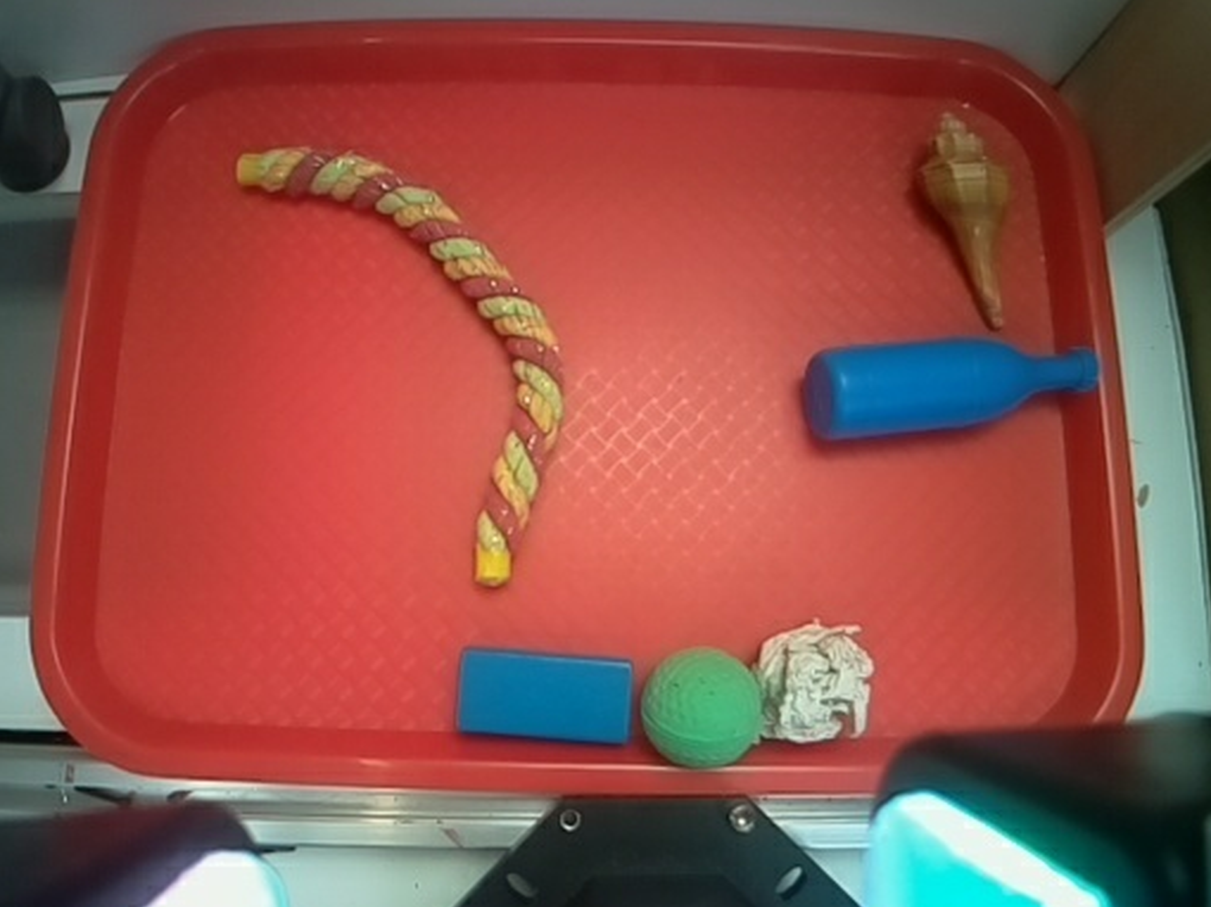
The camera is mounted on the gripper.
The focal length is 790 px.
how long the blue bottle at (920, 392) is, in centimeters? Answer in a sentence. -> Along its longest axis, the blue bottle at (920, 392) measures 11.7 centimeters.
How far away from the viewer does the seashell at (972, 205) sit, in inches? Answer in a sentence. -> The depth of the seashell at (972, 205) is 11.7 inches.
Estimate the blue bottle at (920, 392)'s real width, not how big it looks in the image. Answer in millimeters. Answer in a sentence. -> The real-world width of the blue bottle at (920, 392) is close to 33 millimeters.
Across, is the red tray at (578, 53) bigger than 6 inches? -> Yes
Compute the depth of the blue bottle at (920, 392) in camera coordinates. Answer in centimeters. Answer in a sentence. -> From the lens, the blue bottle at (920, 392) is about 28.3 centimeters away.
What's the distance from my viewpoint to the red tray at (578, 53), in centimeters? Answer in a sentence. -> The depth of the red tray at (578, 53) is 31.1 centimeters.
